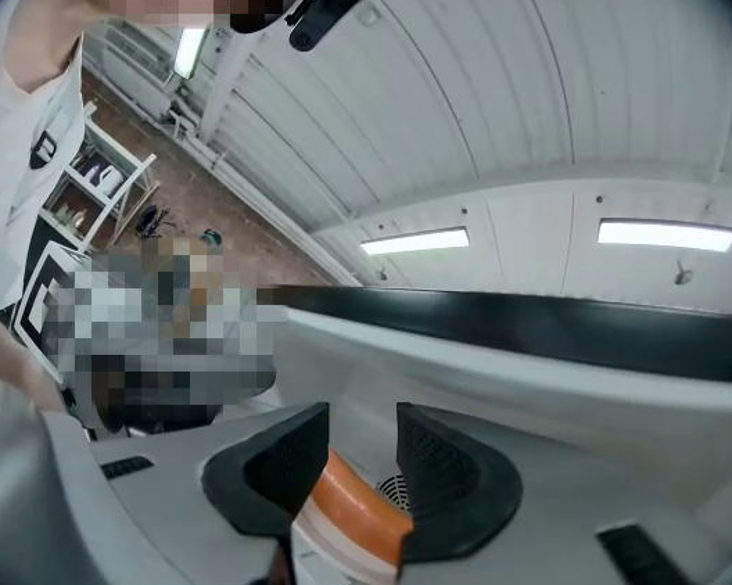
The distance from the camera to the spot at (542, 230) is 1.56 meters.
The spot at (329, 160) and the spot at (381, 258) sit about 1.59 meters from each other.
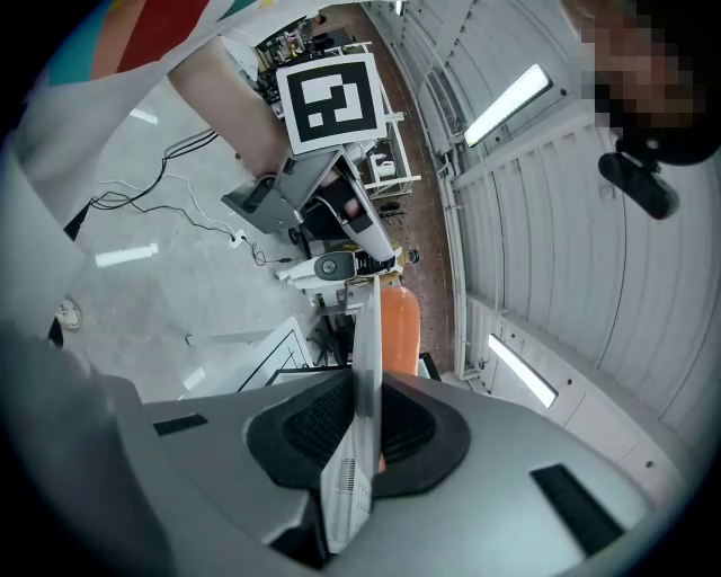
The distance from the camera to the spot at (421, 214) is 2.65 meters.
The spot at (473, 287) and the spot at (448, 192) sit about 1.72 meters from each other.
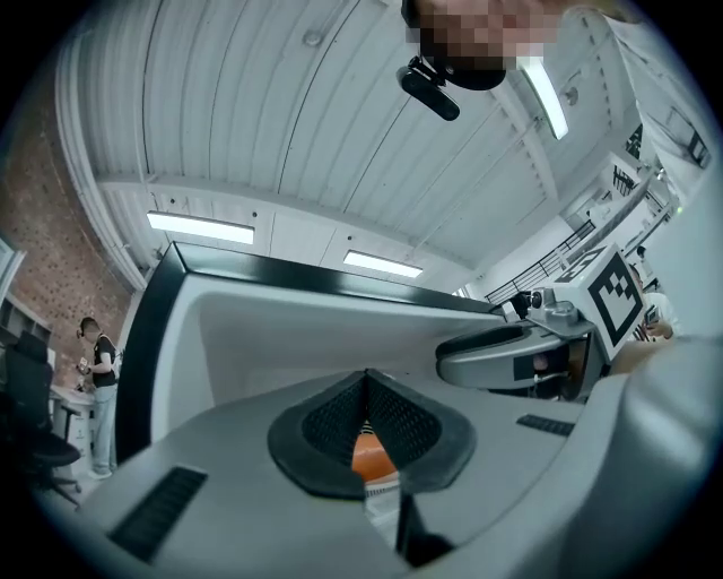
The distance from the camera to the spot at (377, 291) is 0.13 meters.
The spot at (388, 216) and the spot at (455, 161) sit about 0.97 meters from each other.
